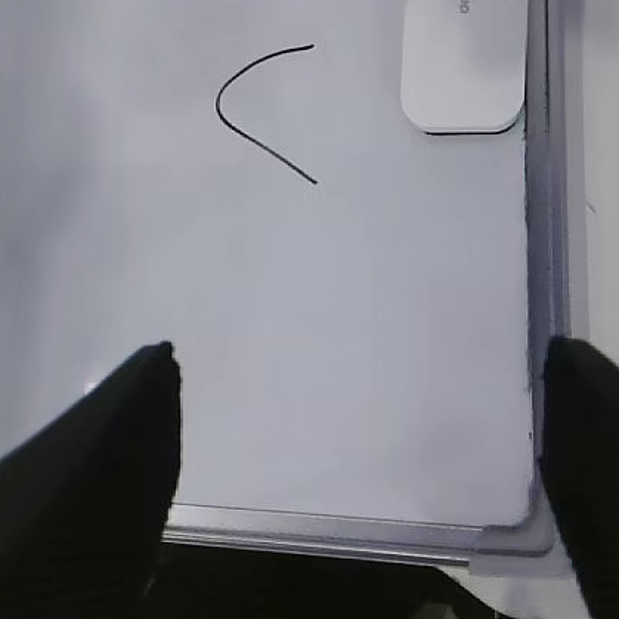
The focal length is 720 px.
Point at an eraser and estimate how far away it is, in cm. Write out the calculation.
Location: (469, 19)
Edge pixels: (404, 19), (527, 24)
Apparent span = √((527 − 404)² + (24 − 19)²) = 123 px
Physical span ≈ 6.3 cm
Distance = focal length × physical span ÷ apparent span = 720 × 6.3 ÷ 123 = 36.9 cm
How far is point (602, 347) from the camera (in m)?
0.36
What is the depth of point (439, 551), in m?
0.36
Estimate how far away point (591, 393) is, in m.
0.10
